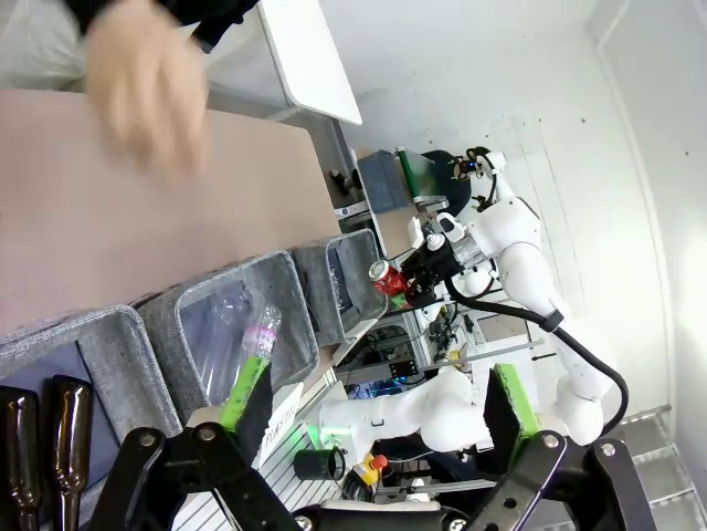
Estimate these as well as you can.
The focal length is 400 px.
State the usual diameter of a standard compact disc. A standard compact disc is 12 centimetres across.
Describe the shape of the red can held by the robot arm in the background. It is cylindrical.
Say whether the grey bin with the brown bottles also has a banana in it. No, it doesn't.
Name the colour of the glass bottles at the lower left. Dark brown.
Depth reading at the red can located at (392, 279) (metres)? Just the number. 0.84
For the spot at (346, 211) and the spot at (611, 166), whose distance to the camera is larger? spot at (611, 166)
camera to the spot at (122, 430) distance pls
Measure in metres. Just the number. 0.40
How far into the scene is the spot at (412, 323), counting from the camera (metres)? Just the number. 2.05
